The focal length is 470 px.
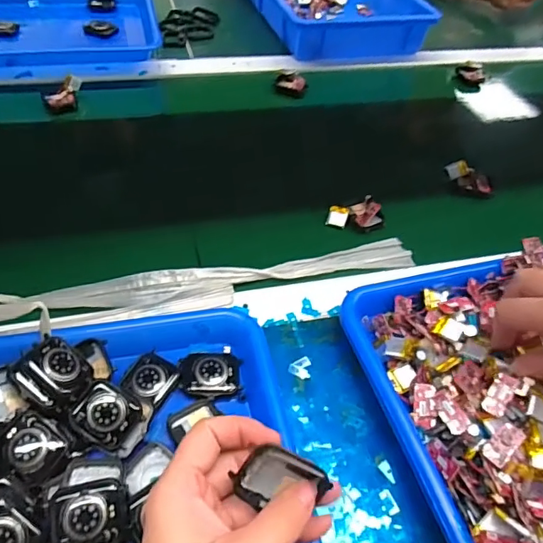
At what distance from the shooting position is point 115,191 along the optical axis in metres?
1.121

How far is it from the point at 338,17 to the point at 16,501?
854mm

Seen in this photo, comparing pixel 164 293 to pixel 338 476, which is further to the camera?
pixel 164 293

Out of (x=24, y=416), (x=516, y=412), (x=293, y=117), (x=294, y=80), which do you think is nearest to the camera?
(x=24, y=416)

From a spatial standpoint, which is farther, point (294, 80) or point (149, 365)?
point (294, 80)

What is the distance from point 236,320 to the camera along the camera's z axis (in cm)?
37.8

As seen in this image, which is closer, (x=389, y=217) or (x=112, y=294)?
(x=112, y=294)

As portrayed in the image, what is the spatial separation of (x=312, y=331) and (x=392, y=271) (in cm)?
10.3

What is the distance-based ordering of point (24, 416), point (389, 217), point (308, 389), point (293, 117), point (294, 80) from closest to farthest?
1. point (24, 416)
2. point (308, 389)
3. point (294, 80)
4. point (293, 117)
5. point (389, 217)

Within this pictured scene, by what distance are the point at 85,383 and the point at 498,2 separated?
98.8 cm

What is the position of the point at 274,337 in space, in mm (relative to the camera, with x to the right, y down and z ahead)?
(2, 56, 405)

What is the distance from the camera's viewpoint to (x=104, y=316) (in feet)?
1.262

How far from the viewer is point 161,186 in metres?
1.187

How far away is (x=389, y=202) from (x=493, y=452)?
1211 mm

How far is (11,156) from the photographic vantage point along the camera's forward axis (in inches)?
37.34

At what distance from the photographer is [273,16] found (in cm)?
76.2

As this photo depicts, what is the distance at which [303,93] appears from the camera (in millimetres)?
677

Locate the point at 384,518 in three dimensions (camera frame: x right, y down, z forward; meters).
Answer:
(0.076, 0.166, 0.323)

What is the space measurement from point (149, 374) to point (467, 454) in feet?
0.754

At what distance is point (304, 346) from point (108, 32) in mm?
558

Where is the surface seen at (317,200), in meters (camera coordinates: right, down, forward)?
(0.129, -0.204, 1.367)

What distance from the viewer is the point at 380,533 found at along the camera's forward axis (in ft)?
1.039

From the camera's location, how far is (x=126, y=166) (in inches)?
43.54
